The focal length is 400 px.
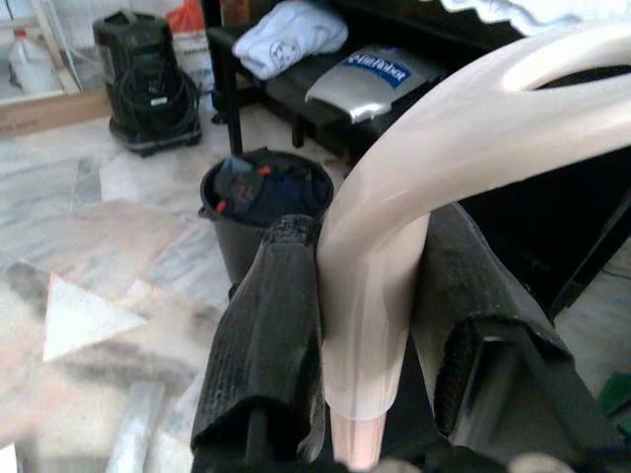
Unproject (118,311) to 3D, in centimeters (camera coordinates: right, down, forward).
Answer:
(-45.9, 19.2, 93.1)

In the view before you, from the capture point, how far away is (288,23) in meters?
0.876

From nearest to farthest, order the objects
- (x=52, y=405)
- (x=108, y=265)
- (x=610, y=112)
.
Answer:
(x=610, y=112) → (x=52, y=405) → (x=108, y=265)

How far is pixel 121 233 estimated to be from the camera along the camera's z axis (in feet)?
3.658

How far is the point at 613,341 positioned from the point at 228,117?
1.184 metres

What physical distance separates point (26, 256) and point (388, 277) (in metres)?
1.235

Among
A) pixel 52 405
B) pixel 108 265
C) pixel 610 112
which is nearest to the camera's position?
pixel 610 112

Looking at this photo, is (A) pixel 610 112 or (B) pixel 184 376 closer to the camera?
(A) pixel 610 112

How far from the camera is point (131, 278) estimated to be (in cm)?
100.1

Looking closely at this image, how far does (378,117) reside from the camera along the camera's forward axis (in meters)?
0.711

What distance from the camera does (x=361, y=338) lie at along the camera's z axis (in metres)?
0.083

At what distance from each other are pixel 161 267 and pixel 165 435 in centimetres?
42.3

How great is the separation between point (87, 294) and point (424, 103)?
3.517 ft

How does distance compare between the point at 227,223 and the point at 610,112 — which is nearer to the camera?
the point at 610,112

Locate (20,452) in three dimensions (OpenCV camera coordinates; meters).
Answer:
(-0.523, 0.396, 0.713)

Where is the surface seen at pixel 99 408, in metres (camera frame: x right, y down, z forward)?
(-0.420, 0.347, 0.774)

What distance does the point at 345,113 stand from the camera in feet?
2.353

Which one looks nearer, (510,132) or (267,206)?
(510,132)

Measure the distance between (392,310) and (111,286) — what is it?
1.049m

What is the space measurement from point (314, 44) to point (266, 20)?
12.5cm

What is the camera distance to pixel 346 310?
0.251 ft

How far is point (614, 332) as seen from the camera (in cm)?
94.9

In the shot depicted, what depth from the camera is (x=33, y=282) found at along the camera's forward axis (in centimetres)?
98.2
